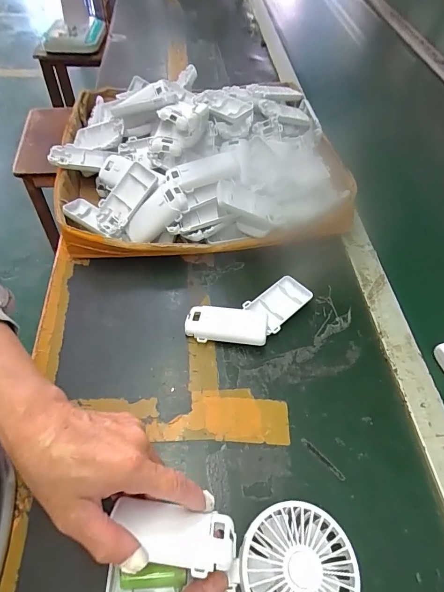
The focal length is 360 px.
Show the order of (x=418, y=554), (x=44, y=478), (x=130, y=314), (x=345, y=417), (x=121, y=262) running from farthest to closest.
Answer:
1. (x=121, y=262)
2. (x=130, y=314)
3. (x=345, y=417)
4. (x=418, y=554)
5. (x=44, y=478)

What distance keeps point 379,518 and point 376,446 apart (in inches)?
2.51

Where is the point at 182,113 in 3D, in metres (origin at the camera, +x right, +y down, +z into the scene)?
(-0.052, -0.242, 0.484)

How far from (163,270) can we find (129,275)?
4.7cm

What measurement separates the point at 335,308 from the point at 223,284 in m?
0.146

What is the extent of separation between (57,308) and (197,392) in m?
0.196

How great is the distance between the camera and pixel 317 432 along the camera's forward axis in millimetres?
373

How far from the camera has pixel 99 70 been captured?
1268mm

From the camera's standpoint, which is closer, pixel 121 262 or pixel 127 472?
pixel 127 472

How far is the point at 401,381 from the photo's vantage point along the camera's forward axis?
0.405 m

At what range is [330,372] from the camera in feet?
1.353

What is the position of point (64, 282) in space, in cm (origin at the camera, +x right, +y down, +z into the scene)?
(-19.7, -1.7, 45.5)

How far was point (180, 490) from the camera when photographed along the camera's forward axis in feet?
0.857

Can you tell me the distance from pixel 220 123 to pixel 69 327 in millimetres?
356

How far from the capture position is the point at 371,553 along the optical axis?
0.315m

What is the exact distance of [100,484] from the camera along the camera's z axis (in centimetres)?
23.8

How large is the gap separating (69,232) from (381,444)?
42.1cm

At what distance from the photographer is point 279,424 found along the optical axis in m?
0.372

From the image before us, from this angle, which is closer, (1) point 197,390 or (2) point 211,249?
(1) point 197,390

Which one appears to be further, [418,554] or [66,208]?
[66,208]

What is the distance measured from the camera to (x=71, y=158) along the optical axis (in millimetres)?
513

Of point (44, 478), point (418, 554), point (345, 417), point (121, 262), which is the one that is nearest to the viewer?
point (44, 478)

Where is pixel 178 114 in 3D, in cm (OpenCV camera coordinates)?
(-5.7, -23.9, 48.0)
